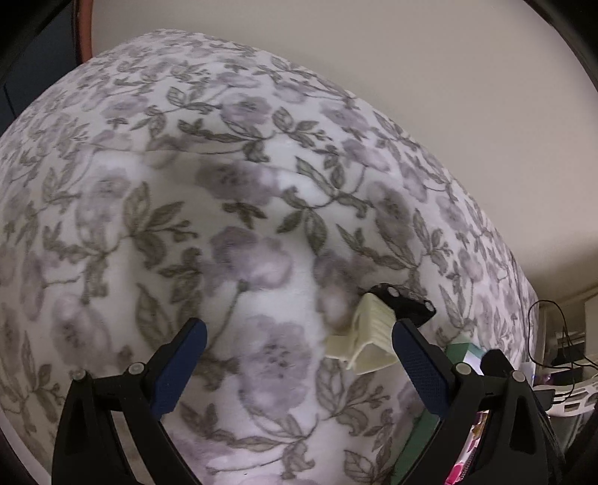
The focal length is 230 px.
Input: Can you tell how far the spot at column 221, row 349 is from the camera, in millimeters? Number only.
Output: 145
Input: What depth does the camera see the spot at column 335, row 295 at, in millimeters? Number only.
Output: 184
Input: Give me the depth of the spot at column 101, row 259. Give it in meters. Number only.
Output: 0.133
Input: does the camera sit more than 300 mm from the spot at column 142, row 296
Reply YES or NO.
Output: NO
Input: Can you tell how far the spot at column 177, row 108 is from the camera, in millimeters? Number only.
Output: 203
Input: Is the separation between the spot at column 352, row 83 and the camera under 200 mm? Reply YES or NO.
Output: NO
